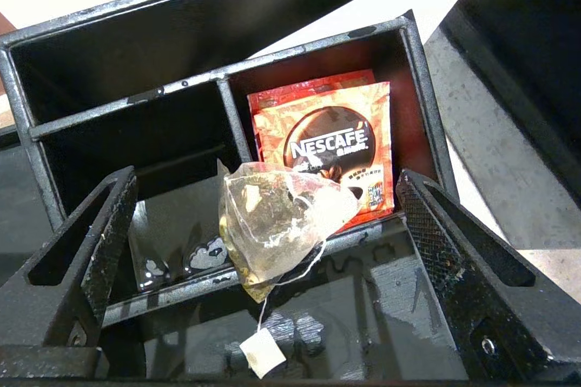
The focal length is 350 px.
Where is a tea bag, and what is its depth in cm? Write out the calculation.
Pixel: (277, 219)
Edges: (235, 171), (309, 252)
Apparent size = √((309 − 235)² + (252 − 171)²) = 110 px
Real size ≈ 4.1 cm
Distance = focal length × real size ÷ apparent size = 350 × 4.1 ÷ 110 = 13.0 cm
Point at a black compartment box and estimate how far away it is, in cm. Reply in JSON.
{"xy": [23, 100], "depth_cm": 13.6}
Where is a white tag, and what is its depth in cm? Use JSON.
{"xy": [264, 352], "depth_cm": 19.3}
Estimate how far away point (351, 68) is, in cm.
16.5
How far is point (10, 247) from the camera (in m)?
0.209
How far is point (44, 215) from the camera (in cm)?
21.1
